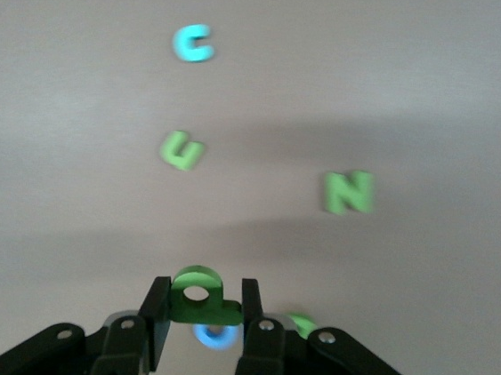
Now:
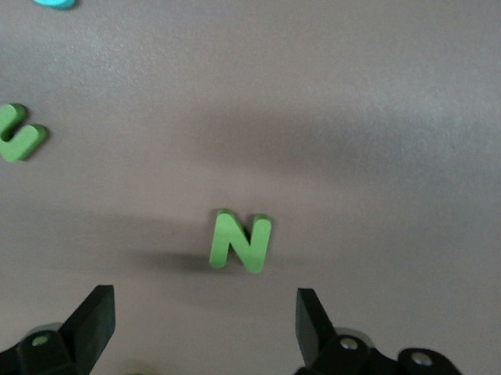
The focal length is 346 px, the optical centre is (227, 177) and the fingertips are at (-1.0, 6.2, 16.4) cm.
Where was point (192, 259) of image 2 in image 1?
[316, 215]
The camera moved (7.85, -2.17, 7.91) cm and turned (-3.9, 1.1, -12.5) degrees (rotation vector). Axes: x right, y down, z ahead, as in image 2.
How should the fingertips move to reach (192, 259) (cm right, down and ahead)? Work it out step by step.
Same point in image 1: (316, 215)
Lens distortion: small
Corrected for the turn = (316, 215) rotated by (3.9, -1.1, 12.5) degrees = (301, 209)
Disparity in x = 301 − 192 = 109 px
Pixels from centre = 301 − 227 = 74 px
Depth = (focal length × move right − pixels from centre × move ahead) ÷ disparity = (346 × 7.85 − 74 × 7.91) ÷ 109 = (2716.1 − 585.34) ÷ 109 = 2130.76 ÷ 109 = 19.5 cm
Right of the camera = (x − centre x) × depth ÷ focal length = (192 − 227) × 19.5 ÷ 346 = -2.0 cm
Down from the camera = (y − centre y) × depth ÷ focal length = (259 − 177) × 19.5 ÷ 346 = 4.6 cm
From the fingertips = (right, down, depth) − fingertips = (-2.0, 4.6, 19.5) − (-1.0, 6.2, 16.4) = (-1.0, -1.6, 3.1) cm
Between the fingers? no
